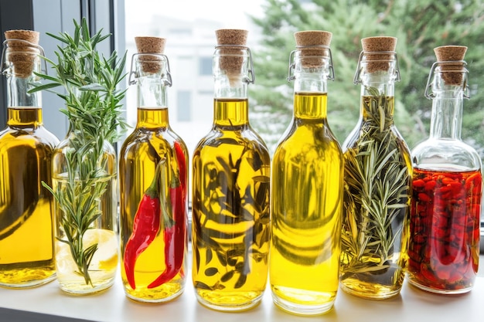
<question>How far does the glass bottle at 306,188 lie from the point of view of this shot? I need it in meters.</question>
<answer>0.68 m</answer>
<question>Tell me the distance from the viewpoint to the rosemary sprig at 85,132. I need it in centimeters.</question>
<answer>71 cm</answer>
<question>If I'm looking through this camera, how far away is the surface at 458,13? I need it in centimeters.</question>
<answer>92 cm</answer>
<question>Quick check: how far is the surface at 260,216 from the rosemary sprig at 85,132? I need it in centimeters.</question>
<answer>19 cm</answer>
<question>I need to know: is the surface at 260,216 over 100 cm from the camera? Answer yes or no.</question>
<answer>no</answer>
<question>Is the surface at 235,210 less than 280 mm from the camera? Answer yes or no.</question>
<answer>no</answer>
